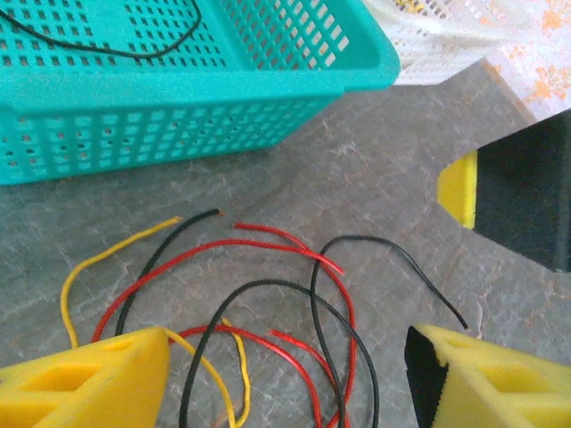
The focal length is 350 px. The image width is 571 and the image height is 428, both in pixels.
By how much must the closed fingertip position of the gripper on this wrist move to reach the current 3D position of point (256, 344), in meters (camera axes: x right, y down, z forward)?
(-0.016, 0.042, 0.113)

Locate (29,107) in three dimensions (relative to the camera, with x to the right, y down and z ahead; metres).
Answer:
(-0.079, -0.034, 0.109)

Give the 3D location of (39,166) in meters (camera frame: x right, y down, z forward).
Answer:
(-0.123, -0.025, 0.177)

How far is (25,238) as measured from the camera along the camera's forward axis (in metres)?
0.185

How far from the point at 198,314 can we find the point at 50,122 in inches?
4.78

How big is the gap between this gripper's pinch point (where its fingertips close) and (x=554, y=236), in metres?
0.106

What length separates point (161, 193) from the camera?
0.746 ft

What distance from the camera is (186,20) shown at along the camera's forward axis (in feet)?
1.019

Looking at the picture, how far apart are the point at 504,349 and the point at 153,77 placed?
0.453 feet

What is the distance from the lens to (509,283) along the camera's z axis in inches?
12.59

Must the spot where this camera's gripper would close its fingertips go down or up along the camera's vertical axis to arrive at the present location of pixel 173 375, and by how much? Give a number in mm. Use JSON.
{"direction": "down", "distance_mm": 49}

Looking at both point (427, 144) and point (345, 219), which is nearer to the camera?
point (345, 219)

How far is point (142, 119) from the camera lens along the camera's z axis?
16.4cm

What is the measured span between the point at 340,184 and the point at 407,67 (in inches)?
5.84

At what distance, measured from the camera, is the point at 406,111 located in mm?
387

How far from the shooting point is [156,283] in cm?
20.1

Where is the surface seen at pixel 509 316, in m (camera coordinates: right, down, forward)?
(0.197, 0.087, 0.300)

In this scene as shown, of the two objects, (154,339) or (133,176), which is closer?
(154,339)

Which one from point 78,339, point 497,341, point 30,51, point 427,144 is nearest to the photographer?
point 78,339

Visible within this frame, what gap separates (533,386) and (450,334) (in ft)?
0.064

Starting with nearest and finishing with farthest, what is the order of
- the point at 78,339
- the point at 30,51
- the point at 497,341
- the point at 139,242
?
the point at 78,339 → the point at 139,242 → the point at 30,51 → the point at 497,341

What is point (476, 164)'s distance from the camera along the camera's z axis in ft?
0.480

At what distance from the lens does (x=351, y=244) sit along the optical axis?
26.9 centimetres

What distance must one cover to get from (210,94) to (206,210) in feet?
0.350

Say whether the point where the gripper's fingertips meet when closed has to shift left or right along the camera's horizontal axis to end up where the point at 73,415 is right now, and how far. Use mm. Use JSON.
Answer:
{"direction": "left", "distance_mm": 35}

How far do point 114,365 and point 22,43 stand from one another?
0.858 feet

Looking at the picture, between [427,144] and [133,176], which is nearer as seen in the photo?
[133,176]
